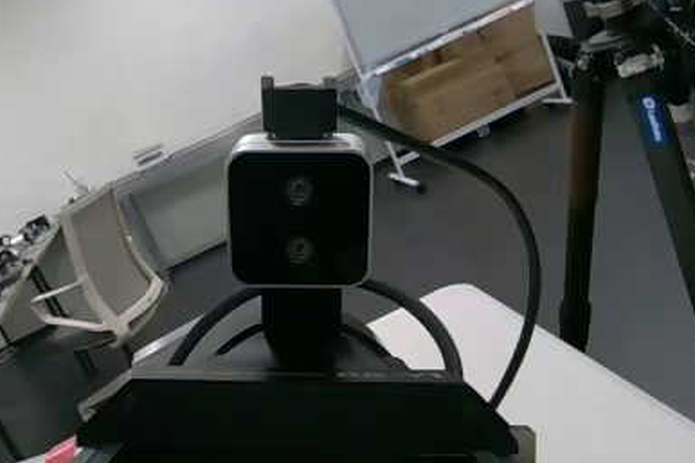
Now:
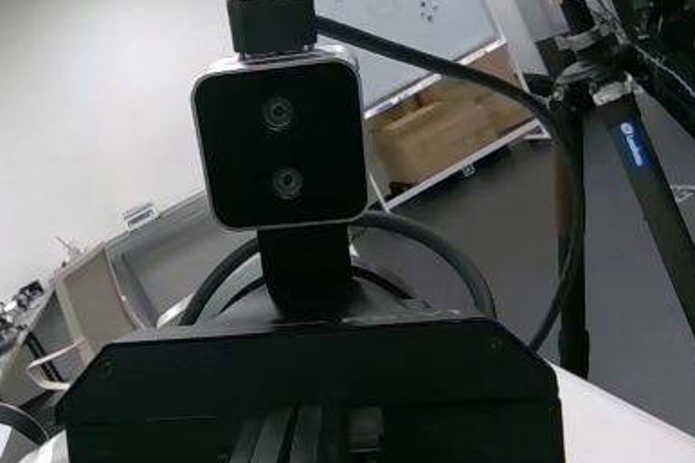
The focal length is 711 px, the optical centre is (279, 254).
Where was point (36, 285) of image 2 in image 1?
[43, 220]
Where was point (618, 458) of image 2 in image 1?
[609, 432]
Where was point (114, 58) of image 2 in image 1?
out of view
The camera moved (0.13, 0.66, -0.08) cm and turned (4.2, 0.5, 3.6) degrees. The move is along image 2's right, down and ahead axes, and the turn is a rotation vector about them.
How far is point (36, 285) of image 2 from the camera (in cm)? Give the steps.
In image 1: (43, 220)
Lens distortion: small
Without the rotation = (43, 220) rotated by (-4.2, -0.5, -3.6) degrees = (36, 287)
Disparity in y = 287 - 285 = 2 px, too small to triangulate
Depth ≈ 468.6 cm
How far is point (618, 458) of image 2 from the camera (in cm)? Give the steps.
In image 1: (609, 432)
Lens distortion: small
Without the rotation = (609, 432) rotated by (-4.2, -0.5, -3.6) degrees = (620, 466)
Disparity in y = 466 - 458 = 8 px, too small to triangulate
Depth ≈ 67.2 cm
